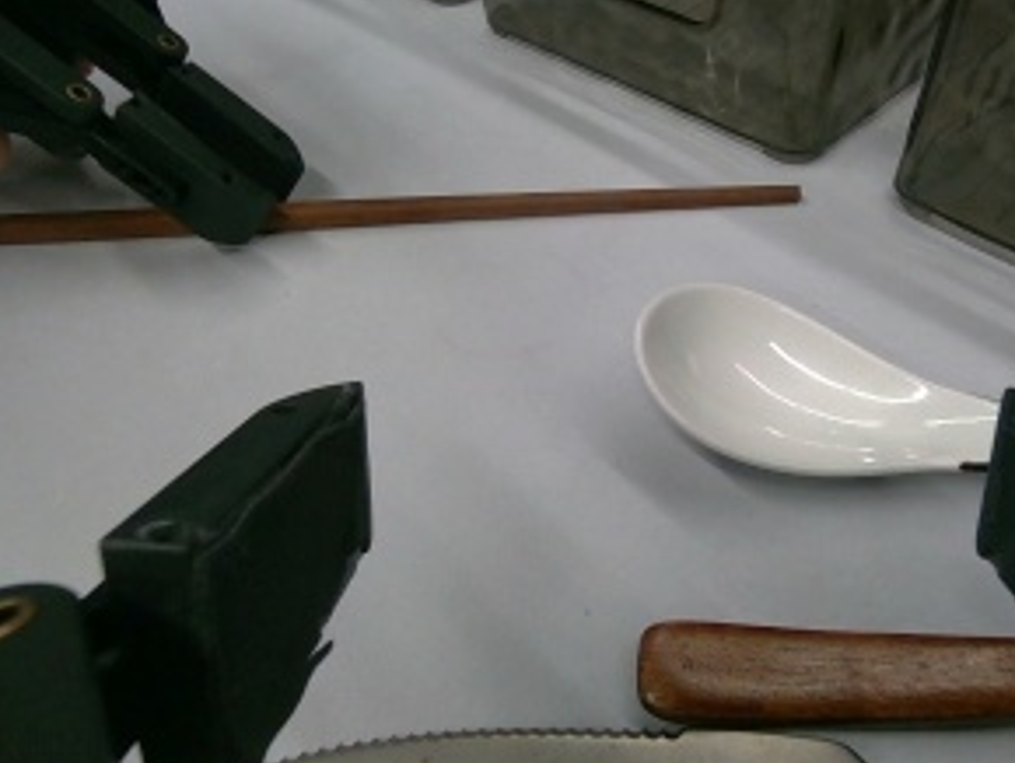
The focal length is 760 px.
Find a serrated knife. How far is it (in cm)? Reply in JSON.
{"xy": [621, 750], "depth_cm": 12.1}
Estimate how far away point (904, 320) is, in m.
0.180
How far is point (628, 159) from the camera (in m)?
0.231
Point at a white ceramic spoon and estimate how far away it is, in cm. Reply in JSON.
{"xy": [764, 386], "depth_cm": 16.0}
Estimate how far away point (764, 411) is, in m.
0.158
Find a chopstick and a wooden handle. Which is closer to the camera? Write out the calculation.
Chopstick: at (29, 229), depth ≈ 22.6 cm
Wooden handle: at (729, 673), depth ≈ 12.4 cm
Comparison: 12.4 < 22.6
Closer to the camera: wooden handle
